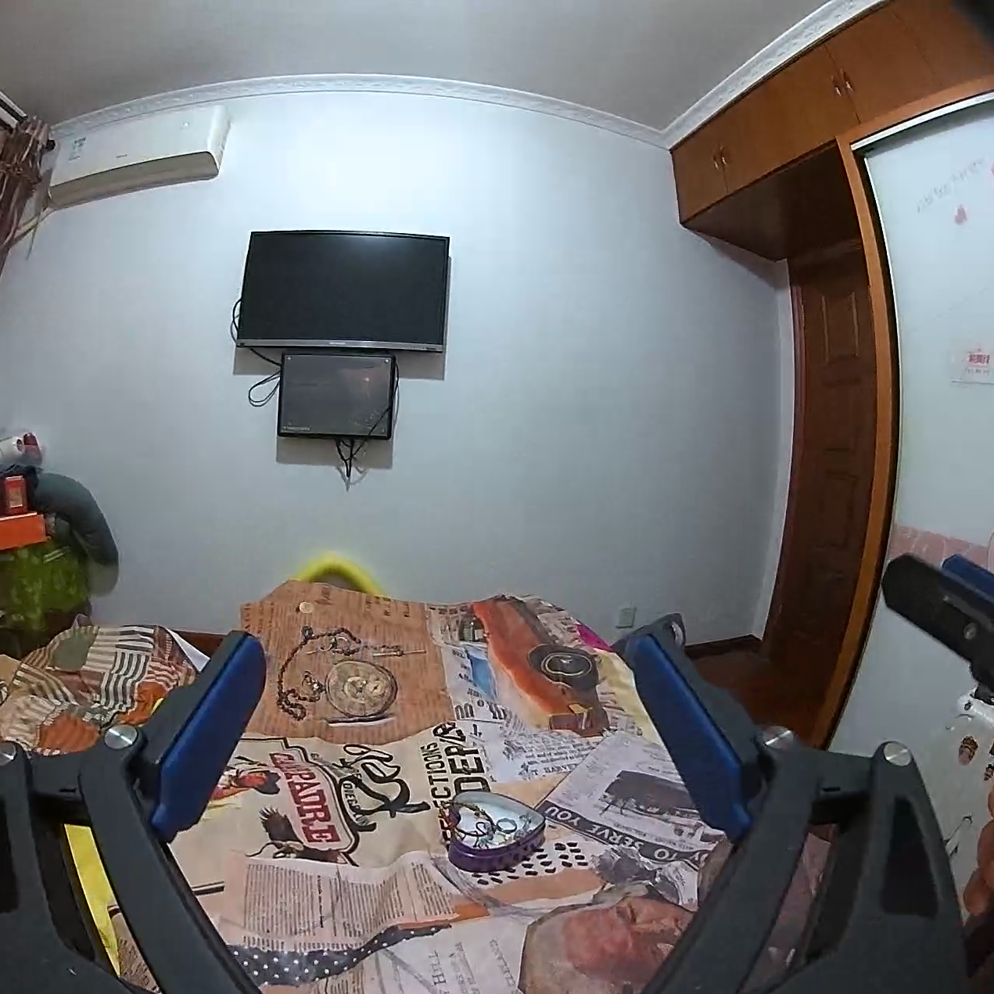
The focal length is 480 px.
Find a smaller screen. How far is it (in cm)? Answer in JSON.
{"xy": [336, 396], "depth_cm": 155.2}
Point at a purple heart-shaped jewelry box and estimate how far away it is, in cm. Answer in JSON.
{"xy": [494, 831], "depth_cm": 39.5}
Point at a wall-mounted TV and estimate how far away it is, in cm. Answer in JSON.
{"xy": [344, 292], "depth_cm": 150.8}
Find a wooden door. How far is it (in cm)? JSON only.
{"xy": [833, 501], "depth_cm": 162.2}
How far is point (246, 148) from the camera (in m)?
1.407
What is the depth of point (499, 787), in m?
0.494
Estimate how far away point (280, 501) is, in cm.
164.3
